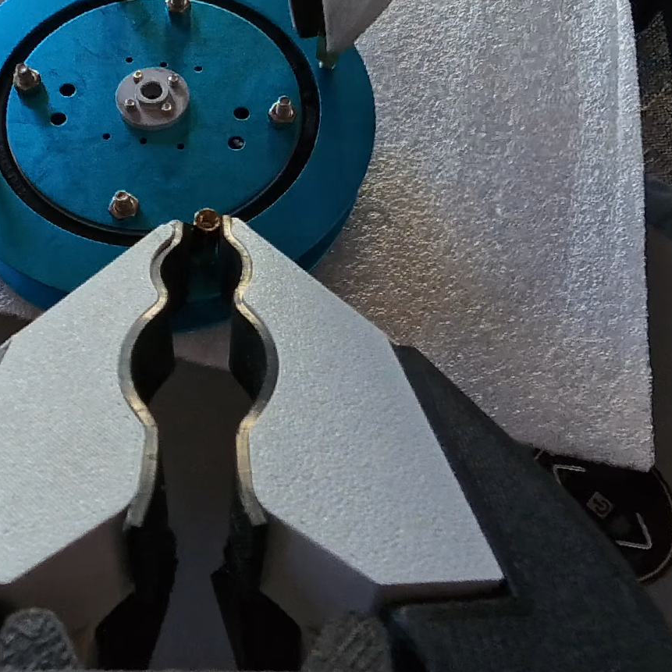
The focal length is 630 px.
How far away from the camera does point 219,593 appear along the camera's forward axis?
14.7cm

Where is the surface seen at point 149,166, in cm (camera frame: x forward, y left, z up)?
(15.6, 4.9, 4.5)

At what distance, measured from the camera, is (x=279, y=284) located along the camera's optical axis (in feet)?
0.360

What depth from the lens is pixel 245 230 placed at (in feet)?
0.404

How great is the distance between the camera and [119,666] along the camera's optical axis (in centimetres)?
13.8

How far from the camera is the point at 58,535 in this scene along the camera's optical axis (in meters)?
0.066

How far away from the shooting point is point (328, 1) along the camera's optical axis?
147 millimetres

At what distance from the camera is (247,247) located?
0.118m

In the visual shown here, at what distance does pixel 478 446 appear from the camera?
86 mm

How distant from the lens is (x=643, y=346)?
181 millimetres
